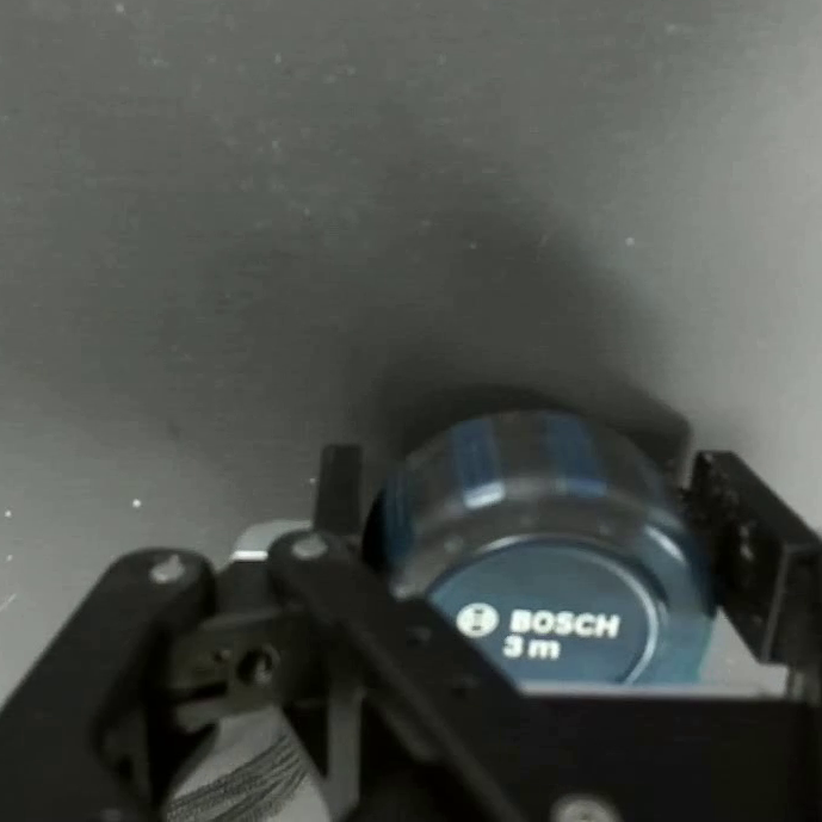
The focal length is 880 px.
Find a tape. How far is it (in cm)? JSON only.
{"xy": [541, 560], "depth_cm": 13.9}
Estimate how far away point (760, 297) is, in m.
0.168
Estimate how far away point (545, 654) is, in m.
0.147
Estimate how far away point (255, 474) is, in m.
0.187
